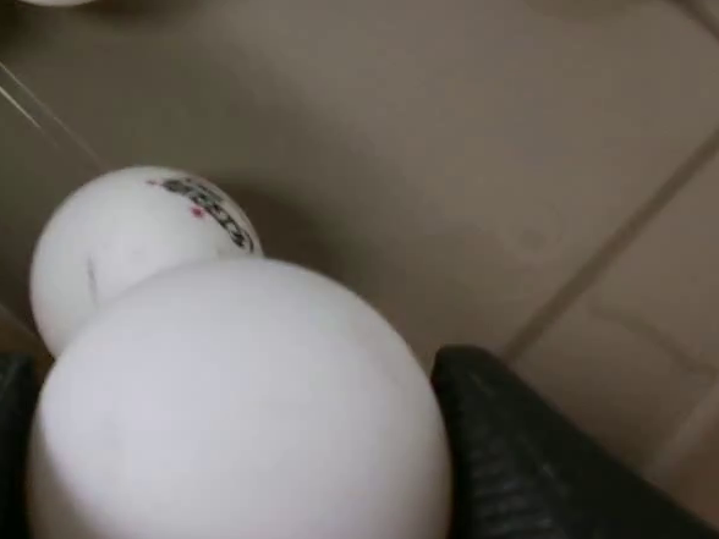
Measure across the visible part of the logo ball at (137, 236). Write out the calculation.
Physical size ≈ 3.8 cm
Opposite edges: (29, 290), (226, 193)
Apparent size = √((226 - 29)² + (290 - 193)²) = 220 px
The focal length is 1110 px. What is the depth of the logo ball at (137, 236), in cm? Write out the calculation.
Distance = focal length × physical size / apparent size = 1110 × 3.8 / 220 = 19.2 cm
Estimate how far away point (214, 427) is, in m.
0.093
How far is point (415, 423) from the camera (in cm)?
10.0
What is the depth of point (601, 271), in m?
0.212
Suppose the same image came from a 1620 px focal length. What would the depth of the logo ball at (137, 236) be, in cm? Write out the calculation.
Distance = focal length × physical size / apparent size = 1620 × 3.8 / 220 = 28.0 cm
